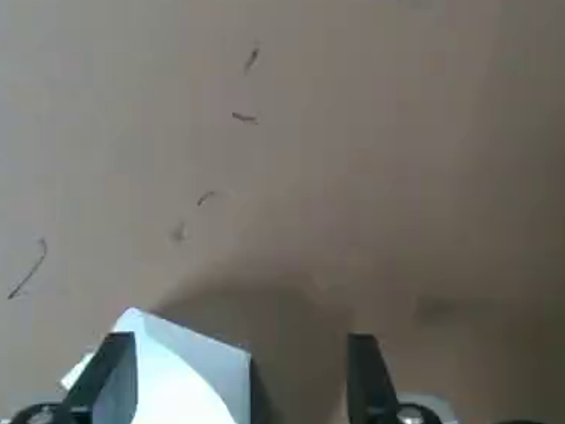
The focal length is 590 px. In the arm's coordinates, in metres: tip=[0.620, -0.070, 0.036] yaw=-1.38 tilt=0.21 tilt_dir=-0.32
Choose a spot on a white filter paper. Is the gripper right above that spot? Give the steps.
White filter paper: at (189, 408)
Where the gripper would land: (240, 330)
Offset right in the image: about -0.015 m
Offset up in the image: about -0.014 m
Image right, in the arm's axes = (cos(yaw), sin(yaw)) = (cos(-1.38), sin(-1.38)) = (0.190, -0.982)
Image up, in the arm's axes = (-sin(yaw), cos(yaw)) = (0.982, 0.190)
Move = offset right * image right + offset up * image up = -0.015 * (0.190, -0.982) + (-0.014) * (0.982, 0.190) = (-0.017, 0.012) m
New position = tip + move = (0.620, -0.070) + (-0.017, 0.012) = (0.603, -0.058) m
Length of the move = sqrt((-0.017)^2 + 0.012^2) = 0.021 m
Lined up (within 0.02 m)? 0.021 >= 0.02, so no
